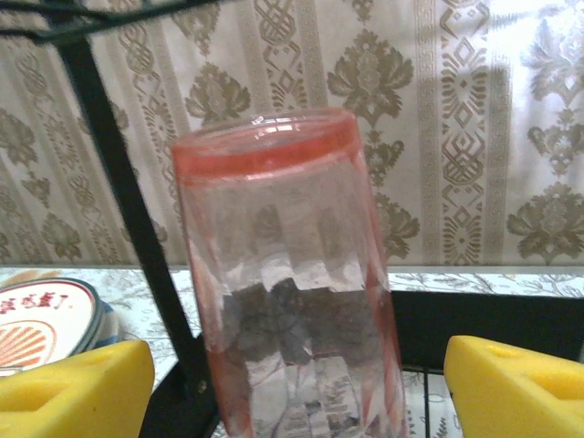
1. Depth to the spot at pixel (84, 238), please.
Approximately 46.8 centimeters.
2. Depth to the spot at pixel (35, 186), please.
Approximately 45.2 centimeters.
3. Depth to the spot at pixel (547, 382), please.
Approximately 7.0 centimeters.
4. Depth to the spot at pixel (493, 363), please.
Approximately 7.4 centimeters.
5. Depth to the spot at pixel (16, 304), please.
Approximately 31.4 centimeters.
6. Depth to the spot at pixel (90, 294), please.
Approximately 29.0 centimeters.
